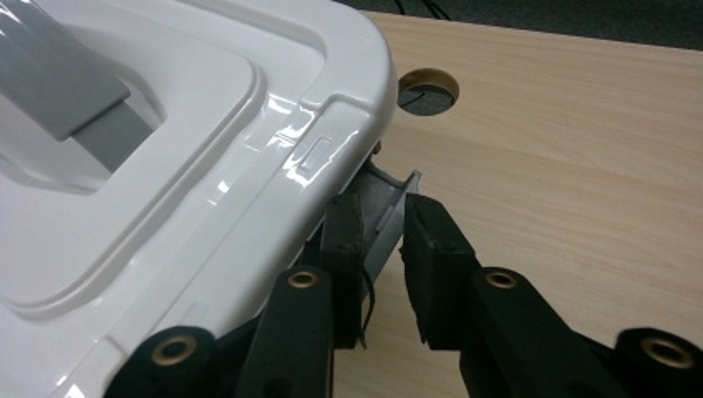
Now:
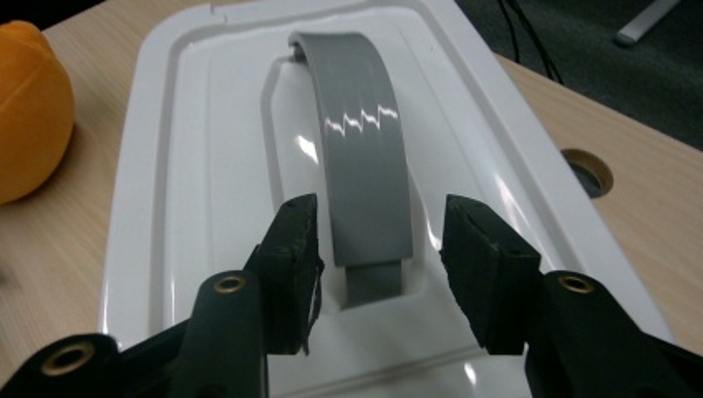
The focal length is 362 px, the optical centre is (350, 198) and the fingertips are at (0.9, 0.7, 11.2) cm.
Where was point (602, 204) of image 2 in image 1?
[451, 113]
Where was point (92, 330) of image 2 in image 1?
out of view
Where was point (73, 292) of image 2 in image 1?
out of view
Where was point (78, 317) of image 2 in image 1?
out of view
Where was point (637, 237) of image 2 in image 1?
[492, 134]
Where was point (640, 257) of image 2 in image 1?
[499, 152]
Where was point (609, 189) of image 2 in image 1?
[457, 98]
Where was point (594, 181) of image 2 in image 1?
[448, 96]
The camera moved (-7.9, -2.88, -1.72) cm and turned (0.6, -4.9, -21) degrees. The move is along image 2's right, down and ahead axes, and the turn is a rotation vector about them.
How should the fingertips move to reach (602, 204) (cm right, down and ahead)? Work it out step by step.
In image 1: (451, 113)
Lens distortion: small
Without the rotation = (451, 113) rotated by (-0.6, 4.9, 21) degrees = (508, 163)
Shift in x = 508 − 602 = -94 px
Pixels from centre = 508 − 350 = 158 px
Depth = (focal length × move right − pixels from centre × move ahead) / shift = (362 × (-7.9) − 158 × (-1.72)) / (-94) = (-2859.8 − (-271.76)) / (-94) = -2588.04 / (-94) = 27.5 cm
Right of the camera ≈ 19.3 cm
Down from the camera ≈ 0.5 cm
From the fingertips = (right, down, depth) − fingertips = (19.3, 0.5, 27.5) − (0.9, 0.7, 11.2) = (18.4, -0.2, 16.3) cm
Between the fingers? no
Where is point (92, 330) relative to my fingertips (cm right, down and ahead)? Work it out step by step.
In image 1: out of view, so can't triangulate
Estimated depth ≈ 24.1 cm
Right of the camera ≈ -17.4 cm
Down from the camera ≈ 8.9 cm
From the fingertips = (right, down, depth) − fingertips = (-17.4, 8.9, 24.1) − (0.9, 0.7, 11.2) = (-18.3, 8.2, 12.9) cm
Between the fingers? no
